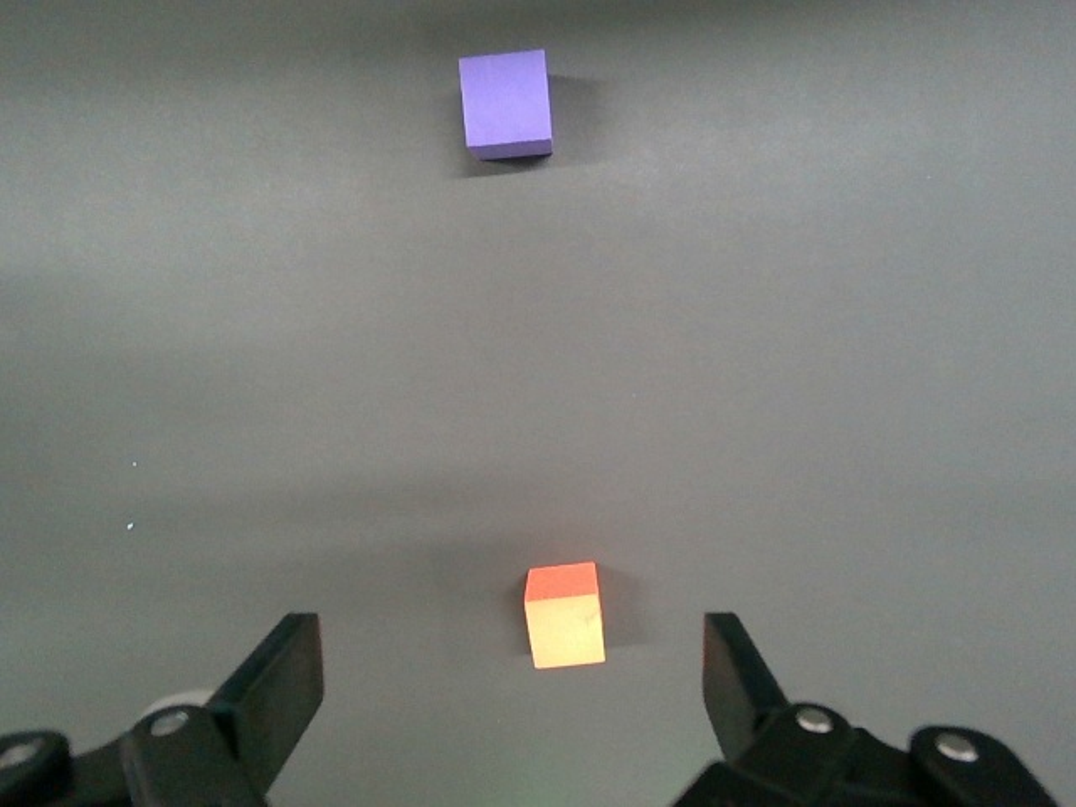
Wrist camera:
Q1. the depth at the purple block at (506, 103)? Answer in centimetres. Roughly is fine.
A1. It's 46 cm away.

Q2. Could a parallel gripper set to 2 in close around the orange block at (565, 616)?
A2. no

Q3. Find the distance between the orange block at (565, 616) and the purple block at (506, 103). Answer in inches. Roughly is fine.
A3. 16 in or so.

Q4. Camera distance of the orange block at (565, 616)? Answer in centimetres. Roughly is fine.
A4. 53 cm.

